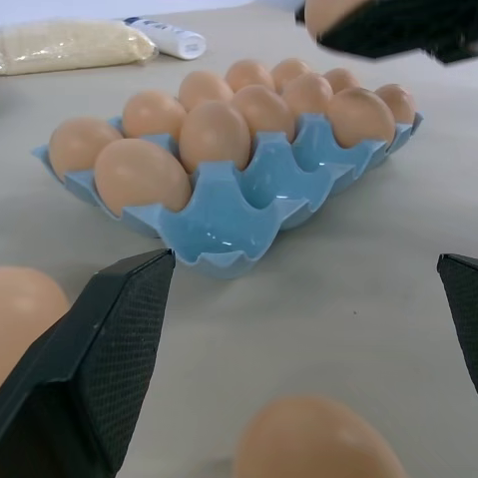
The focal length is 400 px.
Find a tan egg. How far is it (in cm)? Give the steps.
Position in the image: (137, 174)
Edges: (95, 179), (184, 172)
Size in pixels = sqrt((184 - 95)^2 + (179 - 172)^2) = 89 px
Actual size ≈ 3.9 cm
Depth = focal length * actual size / size in pixels = 400 * 3.9 / 89 = 17.5 cm
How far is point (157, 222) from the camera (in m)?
0.163
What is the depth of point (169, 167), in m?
0.181
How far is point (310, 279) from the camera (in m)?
0.187
